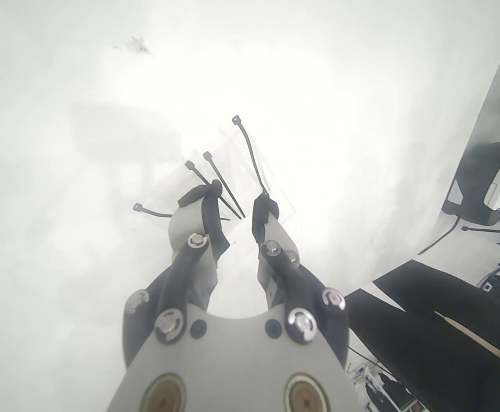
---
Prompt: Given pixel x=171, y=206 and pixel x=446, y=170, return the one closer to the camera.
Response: Should be pixel x=171, y=206.

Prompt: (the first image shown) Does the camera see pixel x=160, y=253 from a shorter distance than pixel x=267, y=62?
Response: No

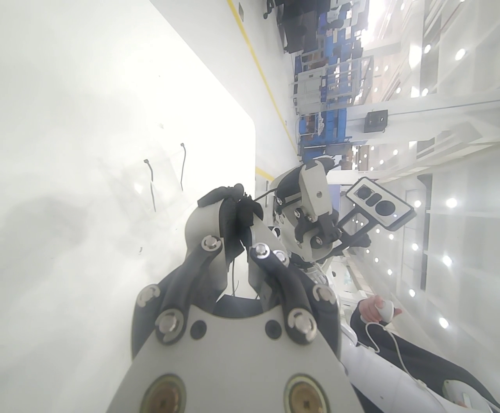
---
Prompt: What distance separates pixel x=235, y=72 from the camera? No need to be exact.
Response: Somewhere near 2006 mm.

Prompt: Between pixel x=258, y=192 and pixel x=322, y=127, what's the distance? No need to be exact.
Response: ~3634 mm

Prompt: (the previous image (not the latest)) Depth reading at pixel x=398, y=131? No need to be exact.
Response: Maybe 240 mm.

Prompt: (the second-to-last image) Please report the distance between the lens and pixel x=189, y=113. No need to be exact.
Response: Roughly 144 mm from the viewpoint.

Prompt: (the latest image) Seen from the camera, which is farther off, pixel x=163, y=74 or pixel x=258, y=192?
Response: Pixel x=258, y=192 is further away.

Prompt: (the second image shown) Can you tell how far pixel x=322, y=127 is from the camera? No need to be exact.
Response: About 5012 mm from the camera.

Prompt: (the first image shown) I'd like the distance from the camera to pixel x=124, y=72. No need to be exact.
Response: Roughly 122 mm.

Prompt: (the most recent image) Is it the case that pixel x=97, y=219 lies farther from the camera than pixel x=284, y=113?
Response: No

